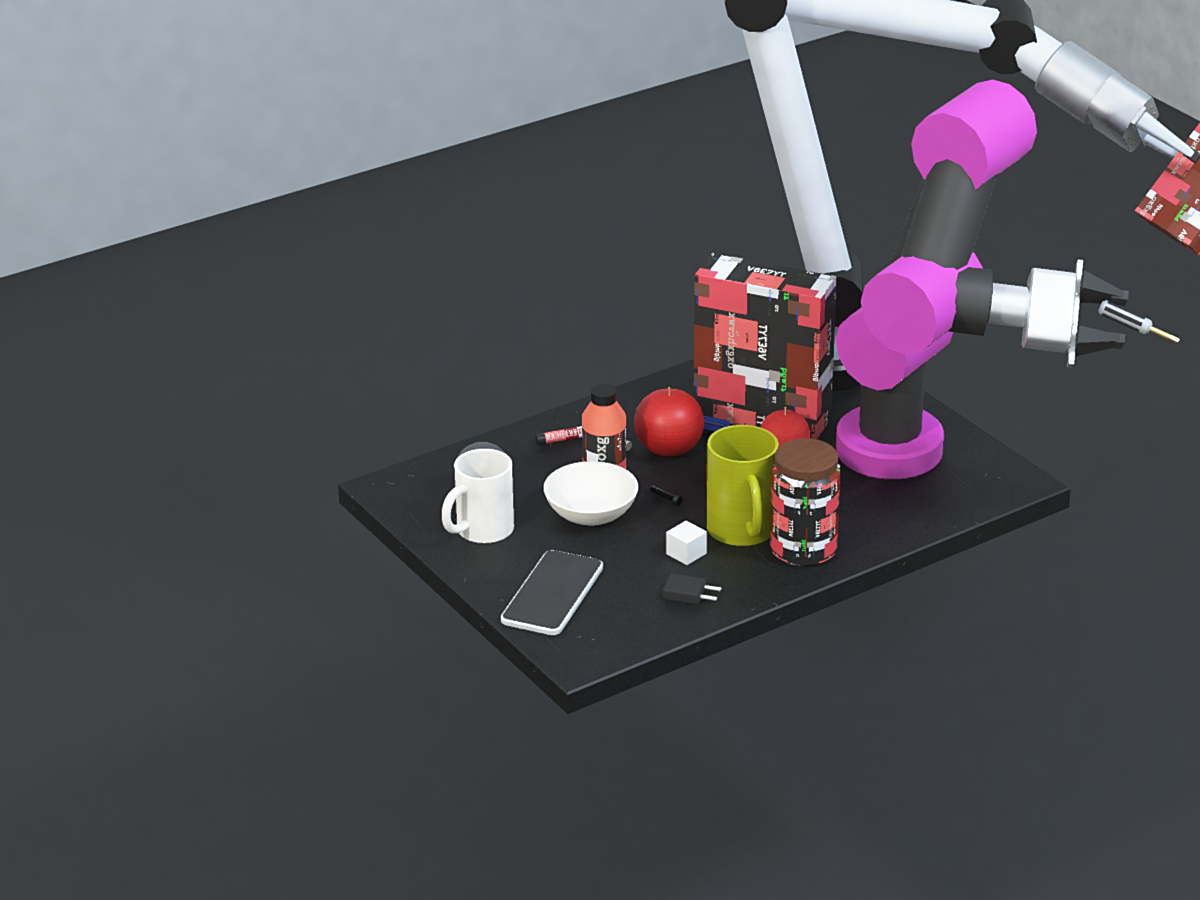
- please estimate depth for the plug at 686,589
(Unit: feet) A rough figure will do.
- Maybe 11 feet.
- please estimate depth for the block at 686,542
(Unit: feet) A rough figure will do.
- Maybe 11 feet.
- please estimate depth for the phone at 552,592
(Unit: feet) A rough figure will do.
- Maybe 11 feet.
